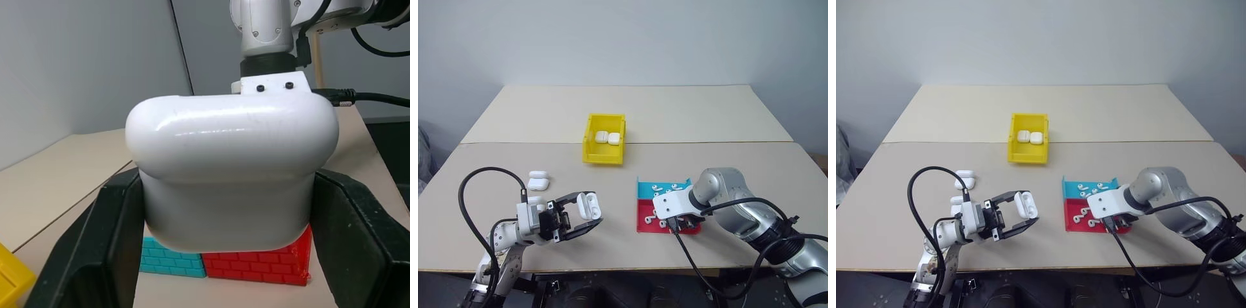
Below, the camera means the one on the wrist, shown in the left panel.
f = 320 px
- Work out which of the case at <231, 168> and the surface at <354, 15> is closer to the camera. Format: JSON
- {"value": "case at <231, 168>"}
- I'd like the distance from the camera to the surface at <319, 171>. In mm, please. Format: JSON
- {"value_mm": 87}
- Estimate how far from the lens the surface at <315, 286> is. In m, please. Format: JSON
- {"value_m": 0.196}
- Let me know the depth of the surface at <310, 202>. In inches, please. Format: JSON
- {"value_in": 3.5}
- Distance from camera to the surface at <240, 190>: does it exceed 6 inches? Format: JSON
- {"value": false}
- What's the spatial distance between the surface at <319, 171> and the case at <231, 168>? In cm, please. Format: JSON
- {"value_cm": 2.8}
